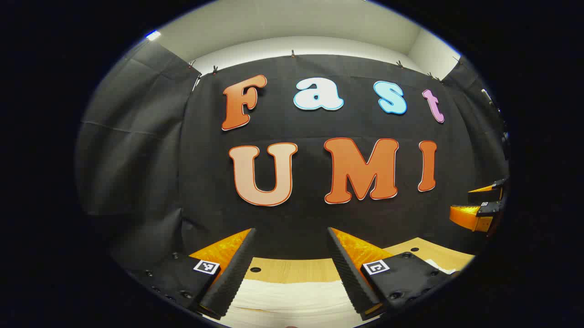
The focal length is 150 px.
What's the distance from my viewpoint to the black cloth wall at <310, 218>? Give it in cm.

~45.7cm

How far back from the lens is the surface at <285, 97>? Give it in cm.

~49.0cm

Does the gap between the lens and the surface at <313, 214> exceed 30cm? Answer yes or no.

yes

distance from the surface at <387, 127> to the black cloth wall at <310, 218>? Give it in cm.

~46.8cm

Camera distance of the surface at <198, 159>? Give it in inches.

~19.9in

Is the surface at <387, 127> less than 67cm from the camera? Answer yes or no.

yes

